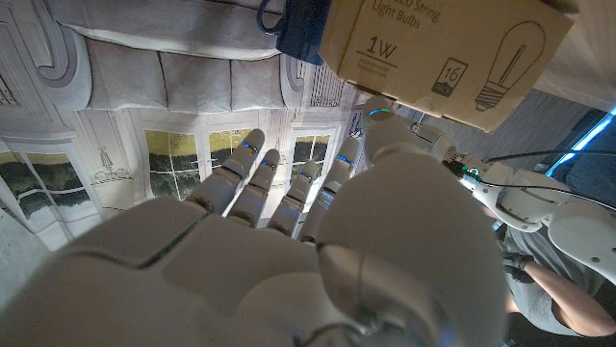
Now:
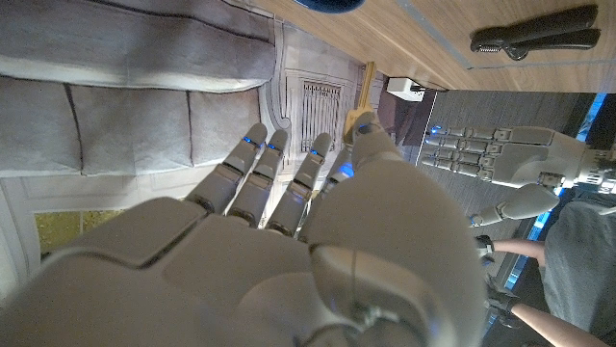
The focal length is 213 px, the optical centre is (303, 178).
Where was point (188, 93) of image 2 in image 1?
[230, 61]
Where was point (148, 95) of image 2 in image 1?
[205, 62]
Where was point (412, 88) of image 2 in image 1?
hidden
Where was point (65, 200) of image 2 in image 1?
[160, 125]
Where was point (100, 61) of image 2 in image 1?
[176, 36]
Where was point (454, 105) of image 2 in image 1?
hidden
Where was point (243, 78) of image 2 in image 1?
[268, 48]
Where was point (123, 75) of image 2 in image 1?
[189, 45]
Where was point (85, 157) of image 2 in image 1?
[169, 99]
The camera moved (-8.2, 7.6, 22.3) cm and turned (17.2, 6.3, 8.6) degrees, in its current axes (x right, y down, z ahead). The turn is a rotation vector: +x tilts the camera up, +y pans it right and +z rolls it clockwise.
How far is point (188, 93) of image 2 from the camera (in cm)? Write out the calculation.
Match in image 1: (230, 61)
Lens distortion: small, but non-square pixels can throw off triangulation
Depth by eye ≈ 42.6 cm
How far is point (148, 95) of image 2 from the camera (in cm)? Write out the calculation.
Match in image 1: (205, 62)
Lens distortion: small, but non-square pixels can throw off triangulation
Depth by eye ≈ 40.1 cm
